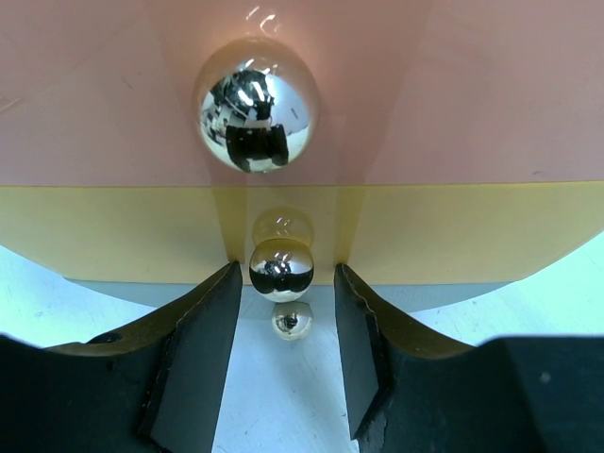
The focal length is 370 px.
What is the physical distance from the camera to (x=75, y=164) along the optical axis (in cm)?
10.6

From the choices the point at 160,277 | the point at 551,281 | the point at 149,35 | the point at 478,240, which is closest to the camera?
the point at 149,35

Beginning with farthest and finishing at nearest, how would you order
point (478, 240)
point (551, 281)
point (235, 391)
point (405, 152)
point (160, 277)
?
point (551, 281)
point (235, 391)
point (160, 277)
point (478, 240)
point (405, 152)

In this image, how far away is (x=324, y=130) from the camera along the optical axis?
9.3 cm

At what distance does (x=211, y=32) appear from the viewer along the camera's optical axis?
74mm

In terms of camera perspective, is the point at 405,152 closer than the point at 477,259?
Yes

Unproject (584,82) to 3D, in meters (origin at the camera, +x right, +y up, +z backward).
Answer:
(0.064, 0.034, -0.083)

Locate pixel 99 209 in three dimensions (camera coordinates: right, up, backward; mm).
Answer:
(-68, 7, -123)

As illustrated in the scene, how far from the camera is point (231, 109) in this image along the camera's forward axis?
0.079 metres

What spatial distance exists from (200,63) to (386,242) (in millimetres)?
84

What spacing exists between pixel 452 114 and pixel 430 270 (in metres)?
0.080

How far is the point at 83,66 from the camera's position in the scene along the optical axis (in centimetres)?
8.1

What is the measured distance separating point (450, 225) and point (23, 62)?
0.124m

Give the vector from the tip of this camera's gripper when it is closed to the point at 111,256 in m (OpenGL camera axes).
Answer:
(-0.072, 0.007, -0.001)

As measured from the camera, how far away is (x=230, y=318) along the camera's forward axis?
0.421 feet

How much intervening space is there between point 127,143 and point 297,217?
0.177 ft

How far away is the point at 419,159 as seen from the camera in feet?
0.329

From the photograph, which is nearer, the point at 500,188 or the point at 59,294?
the point at 500,188

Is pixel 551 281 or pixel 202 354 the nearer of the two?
pixel 202 354

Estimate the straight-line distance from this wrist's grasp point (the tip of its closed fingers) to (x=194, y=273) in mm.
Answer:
42

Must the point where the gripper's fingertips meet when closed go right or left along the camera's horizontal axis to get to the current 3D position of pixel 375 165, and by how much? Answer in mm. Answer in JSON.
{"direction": "right", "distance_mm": 26}

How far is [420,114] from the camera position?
0.089 meters

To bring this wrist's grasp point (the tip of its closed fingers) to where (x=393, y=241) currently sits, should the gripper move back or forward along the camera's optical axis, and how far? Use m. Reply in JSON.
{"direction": "back", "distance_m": 0.018}

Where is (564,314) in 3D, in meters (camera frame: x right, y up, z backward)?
(0.179, -0.056, -0.249)

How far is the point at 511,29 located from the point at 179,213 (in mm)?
102

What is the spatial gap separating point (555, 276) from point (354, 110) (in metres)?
0.249

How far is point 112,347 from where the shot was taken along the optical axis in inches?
2.61
